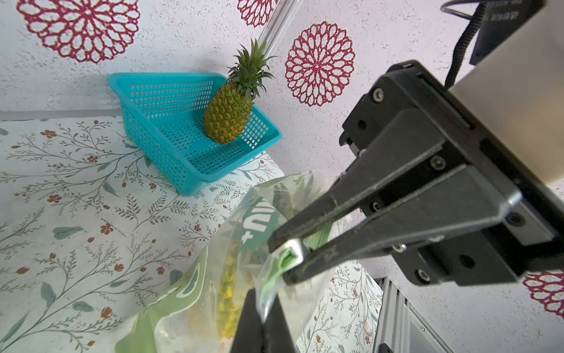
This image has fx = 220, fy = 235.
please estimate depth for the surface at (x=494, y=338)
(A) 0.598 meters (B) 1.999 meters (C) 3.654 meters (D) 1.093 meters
(A) 0.598 meters
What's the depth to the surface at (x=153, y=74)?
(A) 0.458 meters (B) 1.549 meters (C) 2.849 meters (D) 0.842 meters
(A) 0.458 meters
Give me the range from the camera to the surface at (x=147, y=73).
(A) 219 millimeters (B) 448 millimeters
(B) 448 millimeters
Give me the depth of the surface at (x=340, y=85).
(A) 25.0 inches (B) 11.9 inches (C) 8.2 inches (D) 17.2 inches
(A) 25.0 inches
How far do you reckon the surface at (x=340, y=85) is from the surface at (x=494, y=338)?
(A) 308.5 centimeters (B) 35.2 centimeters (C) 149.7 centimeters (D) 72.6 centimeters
(D) 72.6 centimeters
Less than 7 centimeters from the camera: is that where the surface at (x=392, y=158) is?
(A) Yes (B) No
(B) No
